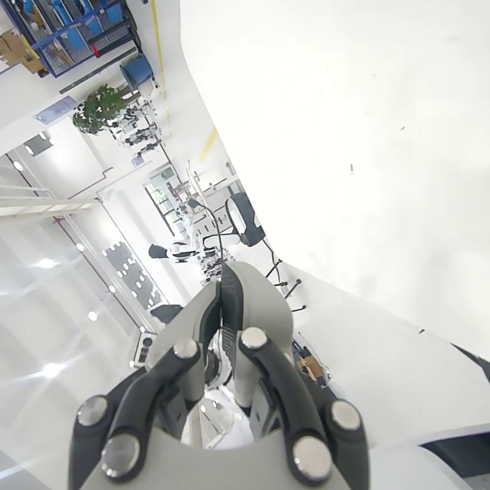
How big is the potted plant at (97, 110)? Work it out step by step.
Physical size ≈ 102.2 cm
Opposite edges: (79, 129), (118, 90)
Apparent size = √((118 - 79)² + (129 - 90)²) = 55 px
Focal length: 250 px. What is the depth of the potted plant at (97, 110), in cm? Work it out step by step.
Depth = focal length · physical size / apparent size = 250 · 102.2 / 55 = 464.5 cm
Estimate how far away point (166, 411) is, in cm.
7.7
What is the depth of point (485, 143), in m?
0.152
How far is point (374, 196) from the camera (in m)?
0.260
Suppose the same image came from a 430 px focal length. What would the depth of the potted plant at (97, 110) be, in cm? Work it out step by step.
Depth = focal length · physical size / apparent size = 430 · 102.2 / 55 = 799.0 cm
